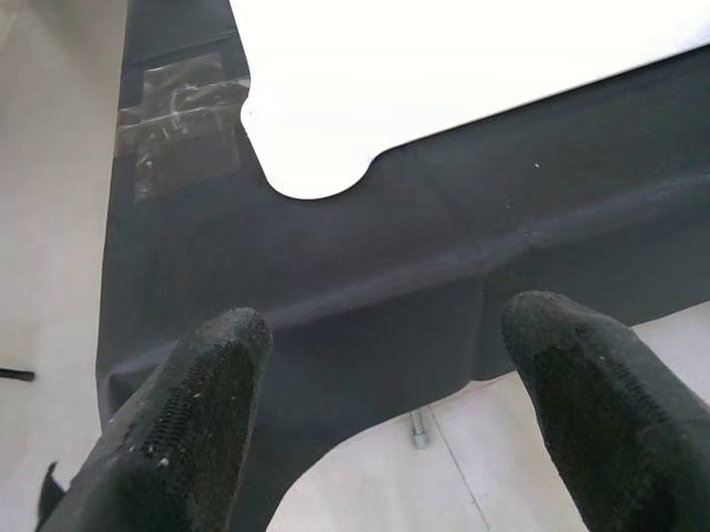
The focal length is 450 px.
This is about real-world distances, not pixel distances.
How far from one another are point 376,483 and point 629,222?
738mm

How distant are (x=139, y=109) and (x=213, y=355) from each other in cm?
32.6

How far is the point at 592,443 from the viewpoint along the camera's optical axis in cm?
6.9

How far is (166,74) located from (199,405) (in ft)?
1.223

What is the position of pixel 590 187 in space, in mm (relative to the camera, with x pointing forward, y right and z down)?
(210, 109, -37)

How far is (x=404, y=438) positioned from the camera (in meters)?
0.855

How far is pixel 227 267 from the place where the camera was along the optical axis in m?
0.218

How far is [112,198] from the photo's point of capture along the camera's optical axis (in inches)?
10.67

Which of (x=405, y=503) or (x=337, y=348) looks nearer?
(x=337, y=348)

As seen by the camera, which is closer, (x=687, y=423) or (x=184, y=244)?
(x=687, y=423)

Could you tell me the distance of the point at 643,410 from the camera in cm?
6.1

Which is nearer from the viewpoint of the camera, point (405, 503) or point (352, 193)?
point (352, 193)

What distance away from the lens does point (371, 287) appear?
0.656ft

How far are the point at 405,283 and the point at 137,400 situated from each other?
14.4cm

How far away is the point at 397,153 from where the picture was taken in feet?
0.813

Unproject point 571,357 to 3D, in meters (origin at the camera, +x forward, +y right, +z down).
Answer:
(0.074, 0.035, 0.015)

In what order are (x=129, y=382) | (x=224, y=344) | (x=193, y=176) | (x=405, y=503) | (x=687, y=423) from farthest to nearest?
(x=405, y=503), (x=193, y=176), (x=129, y=382), (x=224, y=344), (x=687, y=423)

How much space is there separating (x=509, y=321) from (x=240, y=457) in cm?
6.2

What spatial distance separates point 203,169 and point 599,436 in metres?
0.255

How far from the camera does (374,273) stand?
202mm

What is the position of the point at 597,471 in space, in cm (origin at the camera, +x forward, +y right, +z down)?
(6.9, 3.7, 3.2)

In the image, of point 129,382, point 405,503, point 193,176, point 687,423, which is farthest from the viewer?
point 405,503

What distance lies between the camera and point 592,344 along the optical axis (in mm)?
71
